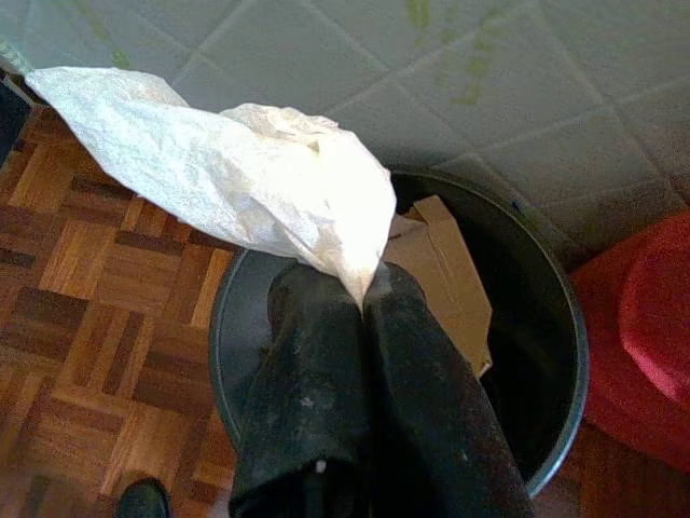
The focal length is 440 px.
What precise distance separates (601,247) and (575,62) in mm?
284

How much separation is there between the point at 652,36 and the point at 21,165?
94.8 centimetres

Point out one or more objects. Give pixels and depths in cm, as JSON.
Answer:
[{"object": "black trash bin", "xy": [562, 379], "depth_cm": 33.1}, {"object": "crumpled white paper", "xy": [226, 173], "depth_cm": 8.4}]

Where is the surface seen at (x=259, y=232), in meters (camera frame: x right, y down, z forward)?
(-0.017, -0.005, 0.088)

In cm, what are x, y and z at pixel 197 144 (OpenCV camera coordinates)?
(-2.8, -2.1, 8.2)

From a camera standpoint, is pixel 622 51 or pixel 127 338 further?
pixel 127 338

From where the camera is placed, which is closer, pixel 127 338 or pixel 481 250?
pixel 481 250

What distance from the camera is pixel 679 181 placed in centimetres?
34.1

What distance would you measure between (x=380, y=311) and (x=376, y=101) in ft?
0.97

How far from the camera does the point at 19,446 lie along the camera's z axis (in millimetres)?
639

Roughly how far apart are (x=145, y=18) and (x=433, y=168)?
25.9 centimetres

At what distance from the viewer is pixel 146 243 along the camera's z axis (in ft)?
2.36

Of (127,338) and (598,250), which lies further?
(127,338)

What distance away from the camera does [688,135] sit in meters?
0.29

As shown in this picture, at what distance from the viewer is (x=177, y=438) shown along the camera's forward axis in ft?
2.03

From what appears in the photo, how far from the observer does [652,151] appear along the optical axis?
1.036 feet

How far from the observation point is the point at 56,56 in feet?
1.23

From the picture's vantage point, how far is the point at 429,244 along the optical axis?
42.8 centimetres
